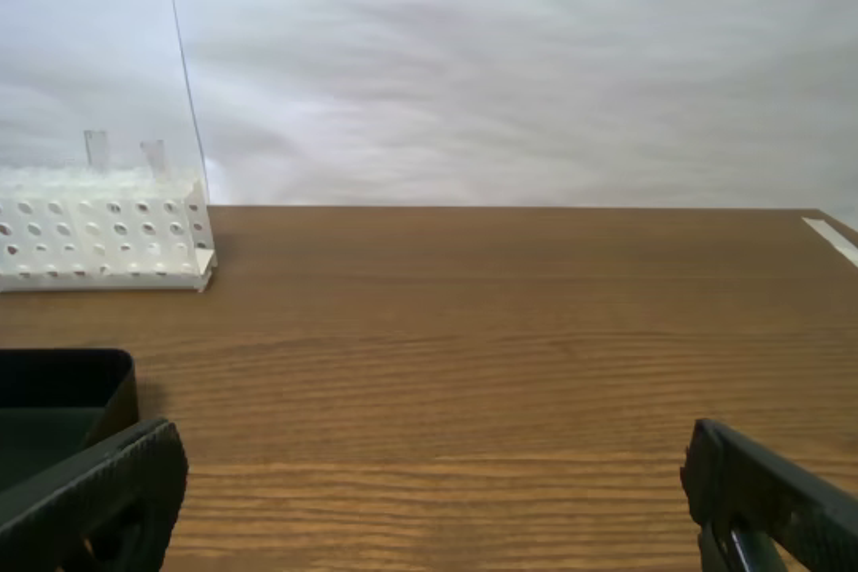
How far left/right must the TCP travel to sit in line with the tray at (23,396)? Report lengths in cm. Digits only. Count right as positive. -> -26.8
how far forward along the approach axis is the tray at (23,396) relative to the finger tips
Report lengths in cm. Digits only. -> 14.6
